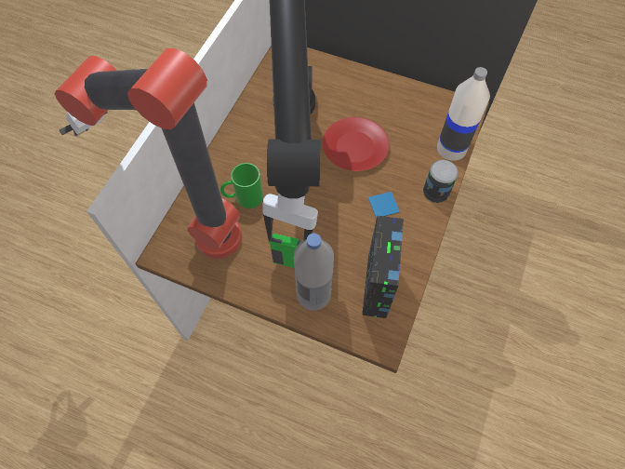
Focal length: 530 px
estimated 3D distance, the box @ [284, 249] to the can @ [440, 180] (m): 0.45
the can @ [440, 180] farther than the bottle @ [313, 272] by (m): 0.26
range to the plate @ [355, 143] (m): 1.58
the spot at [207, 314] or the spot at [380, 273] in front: spot at [380, 273]
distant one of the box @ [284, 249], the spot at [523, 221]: spot at [523, 221]
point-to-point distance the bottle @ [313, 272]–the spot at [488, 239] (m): 1.30
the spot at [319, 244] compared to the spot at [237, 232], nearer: spot at [319, 244]
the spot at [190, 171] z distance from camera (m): 1.09
